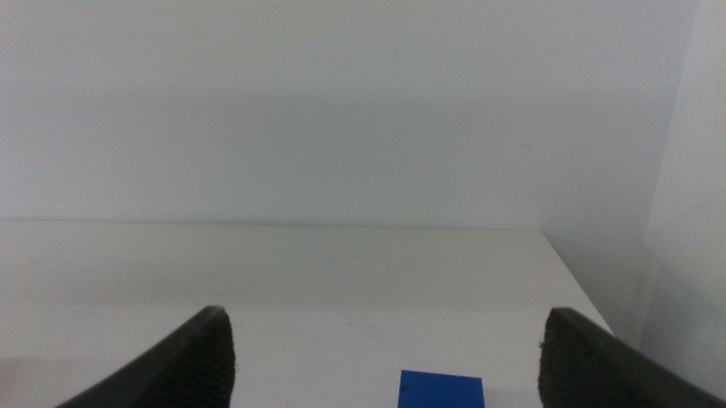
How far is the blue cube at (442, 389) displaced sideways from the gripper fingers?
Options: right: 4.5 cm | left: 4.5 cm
right: 4.5 cm
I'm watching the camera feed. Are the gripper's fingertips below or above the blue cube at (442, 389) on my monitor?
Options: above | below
above
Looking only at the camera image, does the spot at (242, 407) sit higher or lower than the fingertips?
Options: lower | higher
lower
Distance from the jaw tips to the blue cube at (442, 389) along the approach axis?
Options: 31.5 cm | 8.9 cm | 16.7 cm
16.7 cm
